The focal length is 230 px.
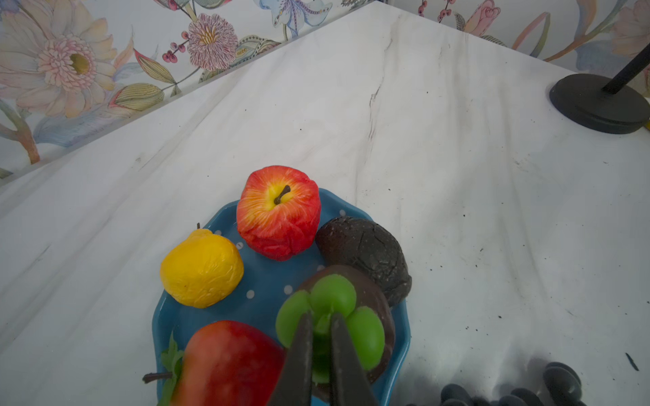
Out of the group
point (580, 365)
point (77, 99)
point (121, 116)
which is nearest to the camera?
point (580, 365)

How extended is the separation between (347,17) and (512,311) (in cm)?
56.7

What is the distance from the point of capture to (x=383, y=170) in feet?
0.911

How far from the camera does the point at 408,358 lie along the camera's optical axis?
17.9 cm

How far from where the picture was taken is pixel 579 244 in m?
0.227

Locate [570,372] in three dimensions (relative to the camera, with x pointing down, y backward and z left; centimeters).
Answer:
(11.2, -15.5, -17.0)

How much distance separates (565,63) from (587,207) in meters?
0.370

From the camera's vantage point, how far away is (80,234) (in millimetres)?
235

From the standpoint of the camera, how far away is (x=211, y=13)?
359mm

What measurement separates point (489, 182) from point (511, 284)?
4.39 inches

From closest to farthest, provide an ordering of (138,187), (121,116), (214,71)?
(138,187), (121,116), (214,71)

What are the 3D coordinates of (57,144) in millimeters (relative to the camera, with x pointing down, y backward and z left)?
(-69, -316, 367)

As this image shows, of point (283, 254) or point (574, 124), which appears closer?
point (283, 254)

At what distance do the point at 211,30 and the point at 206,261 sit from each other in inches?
15.06

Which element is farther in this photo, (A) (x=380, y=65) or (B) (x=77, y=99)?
(A) (x=380, y=65)

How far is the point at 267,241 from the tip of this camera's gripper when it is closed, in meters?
0.087

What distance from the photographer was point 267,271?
20.4 centimetres

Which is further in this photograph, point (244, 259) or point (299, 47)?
point (299, 47)

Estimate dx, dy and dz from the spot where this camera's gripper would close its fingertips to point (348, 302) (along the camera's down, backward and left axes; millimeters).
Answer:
(-7, -5, -11)

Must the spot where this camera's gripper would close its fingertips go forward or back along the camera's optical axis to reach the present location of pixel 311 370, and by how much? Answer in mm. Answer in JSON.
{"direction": "back", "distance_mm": 27}

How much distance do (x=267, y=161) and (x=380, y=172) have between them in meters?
0.139

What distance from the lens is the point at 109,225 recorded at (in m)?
0.240

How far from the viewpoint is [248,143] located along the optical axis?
11.86 inches

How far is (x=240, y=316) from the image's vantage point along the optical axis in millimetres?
185

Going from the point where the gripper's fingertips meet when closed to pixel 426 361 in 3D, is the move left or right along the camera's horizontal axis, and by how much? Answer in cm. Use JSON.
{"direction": "right", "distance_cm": 8.2}

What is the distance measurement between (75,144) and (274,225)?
0.374 metres

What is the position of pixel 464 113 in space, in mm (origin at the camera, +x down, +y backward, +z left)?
(-115, -332, -208)
